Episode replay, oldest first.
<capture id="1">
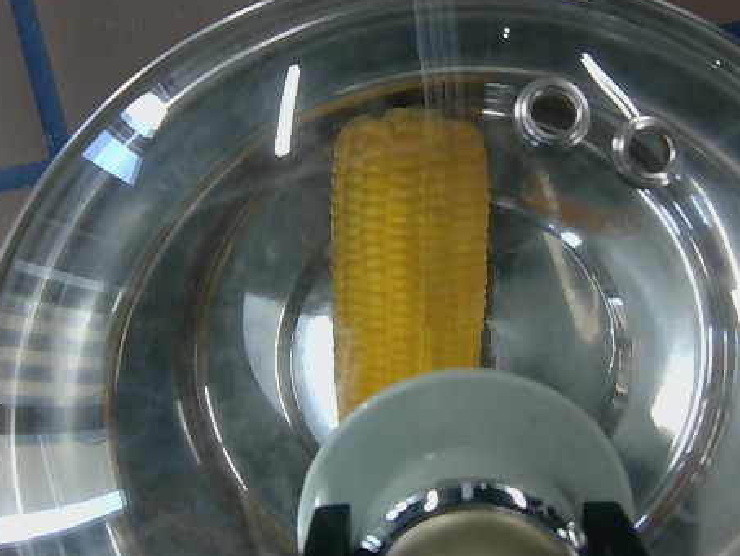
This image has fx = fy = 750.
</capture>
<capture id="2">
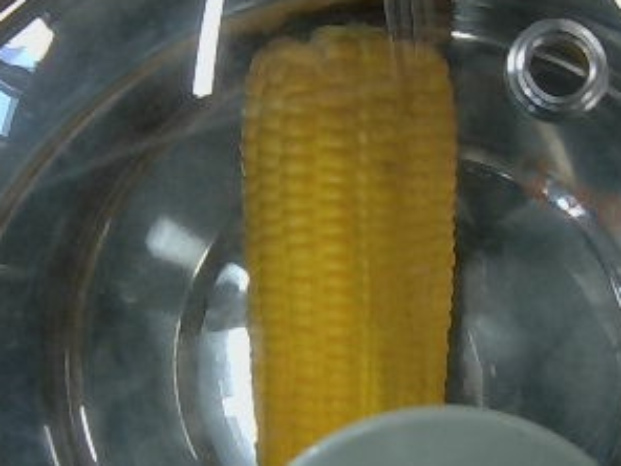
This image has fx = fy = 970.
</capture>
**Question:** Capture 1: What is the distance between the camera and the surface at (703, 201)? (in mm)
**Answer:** 215

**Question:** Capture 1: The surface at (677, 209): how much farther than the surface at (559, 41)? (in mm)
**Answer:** 39

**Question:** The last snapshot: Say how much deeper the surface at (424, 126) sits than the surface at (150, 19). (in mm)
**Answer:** 30

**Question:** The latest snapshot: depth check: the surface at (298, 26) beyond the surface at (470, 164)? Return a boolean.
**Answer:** False

